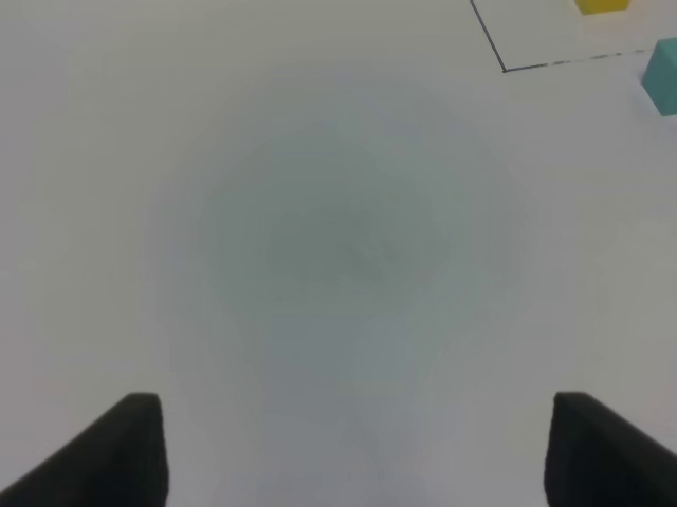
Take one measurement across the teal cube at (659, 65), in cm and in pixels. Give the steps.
Physical size ≈ 5.4 cm
Edges: (659, 40), (659, 111)
Size in the image = 111 - 40 = 71 px
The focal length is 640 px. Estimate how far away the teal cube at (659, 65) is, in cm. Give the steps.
Depth = focal length × physical size / size in the image = 640 × 5.4 / 71 = 48.7 cm
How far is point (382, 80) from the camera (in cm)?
51.1
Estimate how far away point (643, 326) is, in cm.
38.7
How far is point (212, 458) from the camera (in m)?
0.339
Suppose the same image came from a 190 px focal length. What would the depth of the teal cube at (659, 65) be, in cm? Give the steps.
Depth = focal length × physical size / size in the image = 190 × 5.4 / 71 = 14.5 cm
